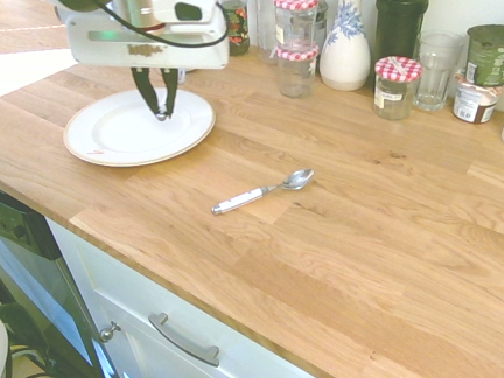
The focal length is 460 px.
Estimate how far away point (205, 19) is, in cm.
52.7
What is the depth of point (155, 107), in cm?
65.3
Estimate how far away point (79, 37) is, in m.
0.557
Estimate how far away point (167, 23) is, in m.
0.544
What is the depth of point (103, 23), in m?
0.544
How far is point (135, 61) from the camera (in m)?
0.584
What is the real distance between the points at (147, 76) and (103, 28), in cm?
8.2
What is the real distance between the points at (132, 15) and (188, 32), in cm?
7.0
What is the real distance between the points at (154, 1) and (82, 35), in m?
0.118
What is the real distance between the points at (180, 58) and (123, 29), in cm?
7.3
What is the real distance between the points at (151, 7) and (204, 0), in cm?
6.0
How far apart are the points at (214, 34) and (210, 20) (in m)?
0.023
